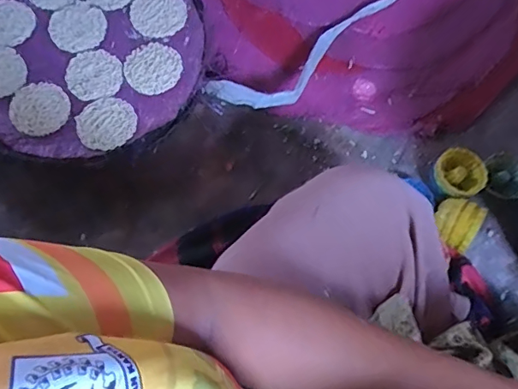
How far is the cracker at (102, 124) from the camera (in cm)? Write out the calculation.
Endpoints: (75, 123), (137, 123)
Real size ≈ 8.1 cm
Size in pixels = 137 − 75 = 62 px
Focal length ≈ 490 px
Depth = focal length × real size / size in pixels = 490 × 8.1 / 62 = 64.0 cm
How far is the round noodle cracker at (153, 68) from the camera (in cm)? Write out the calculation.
Endpoints: (123, 68), (183, 68)
Real size ≈ 8.0 cm
Size in pixels = 183 − 123 = 60 px
Depth = focal length × real size / size in pixels = 490 × 8.0 / 60 = 65.3 cm
